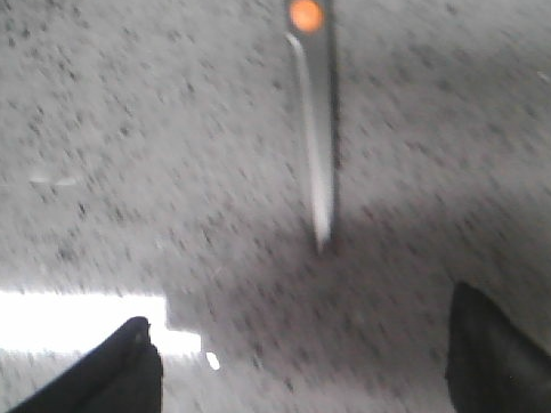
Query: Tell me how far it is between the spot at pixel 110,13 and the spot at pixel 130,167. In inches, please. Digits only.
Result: 2.2
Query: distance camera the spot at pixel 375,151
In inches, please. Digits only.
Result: 7.8
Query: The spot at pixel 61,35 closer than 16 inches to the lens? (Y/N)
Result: Y
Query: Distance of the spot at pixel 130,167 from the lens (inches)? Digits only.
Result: 7.9
